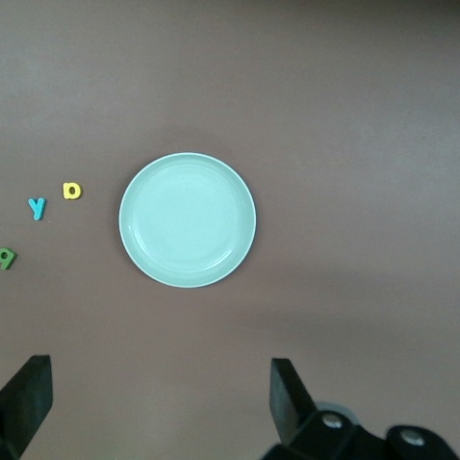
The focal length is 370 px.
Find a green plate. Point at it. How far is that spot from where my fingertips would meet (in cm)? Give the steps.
Where the fingertips would meet: at (164, 366), depth: about 16.4 cm
Green plate: at (187, 219), depth: about 56.0 cm
Forward = object depth - fingertip depth = 56.0 - 16.4 = 39.6 cm
Right of the fingertips: about 0.8 cm
Down from the fingertips: about -7.6 cm
Distance = sqrt(forward^2 + right^2 + down^2) = sqrt(39.6^2 + 0.8^2 + (-7.6)^2) = 40.3 cm
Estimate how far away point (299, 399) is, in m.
0.116
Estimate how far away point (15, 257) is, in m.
0.583
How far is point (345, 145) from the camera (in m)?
0.543
